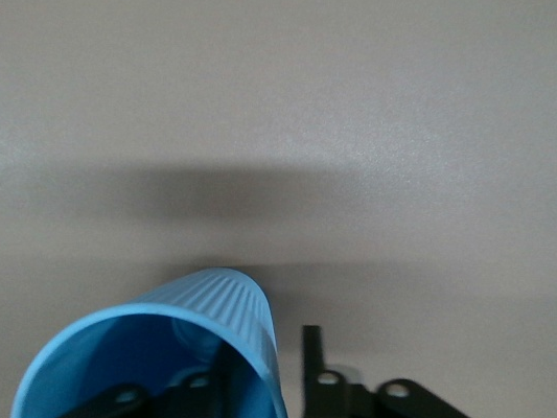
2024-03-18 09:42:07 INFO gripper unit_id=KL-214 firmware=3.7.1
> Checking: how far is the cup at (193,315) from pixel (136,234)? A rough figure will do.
about 11 cm
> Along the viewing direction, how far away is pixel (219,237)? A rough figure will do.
about 23 cm
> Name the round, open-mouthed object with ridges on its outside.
It looks like a cup.
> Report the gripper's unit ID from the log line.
The gripper's unit ID is KL-214.
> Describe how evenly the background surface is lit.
It is lit unevenly, with soft bright patches and blurry dark shadows.
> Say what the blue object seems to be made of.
It seems to be made of plastic.
